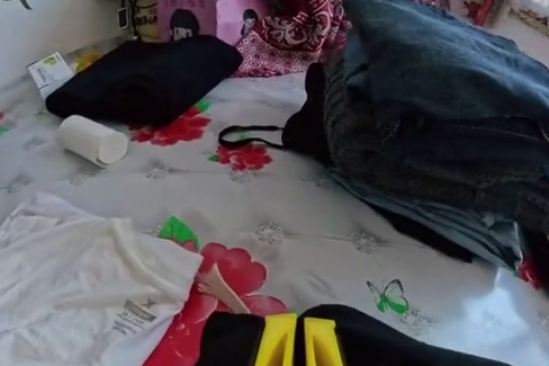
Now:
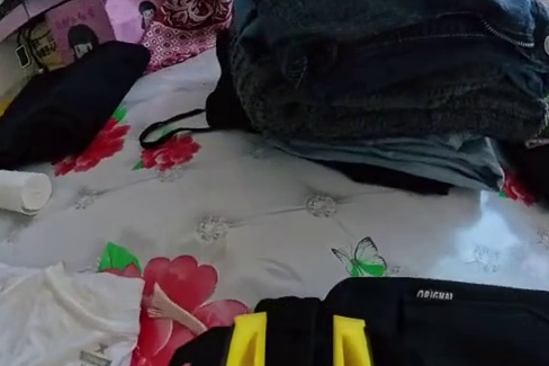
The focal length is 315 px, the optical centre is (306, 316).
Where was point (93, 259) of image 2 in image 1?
[155, 226]
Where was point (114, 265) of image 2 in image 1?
[174, 236]
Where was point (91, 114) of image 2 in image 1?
[181, 97]
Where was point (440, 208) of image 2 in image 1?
[462, 273]
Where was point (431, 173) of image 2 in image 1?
[461, 241]
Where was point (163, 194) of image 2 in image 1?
[231, 190]
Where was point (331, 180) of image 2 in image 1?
[377, 223]
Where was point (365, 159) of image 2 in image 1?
[410, 214]
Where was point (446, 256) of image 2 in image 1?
[458, 313]
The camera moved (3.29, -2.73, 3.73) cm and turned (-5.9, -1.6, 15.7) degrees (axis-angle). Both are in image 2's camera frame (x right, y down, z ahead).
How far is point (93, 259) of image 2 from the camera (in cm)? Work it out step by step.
In image 1: (155, 226)
Lens distortion: too large to triangulate
Depth by eye ≈ 27.9 cm
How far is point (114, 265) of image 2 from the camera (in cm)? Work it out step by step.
In image 1: (174, 236)
Lens distortion: too large to triangulate
Depth by eye ≈ 27.6 cm
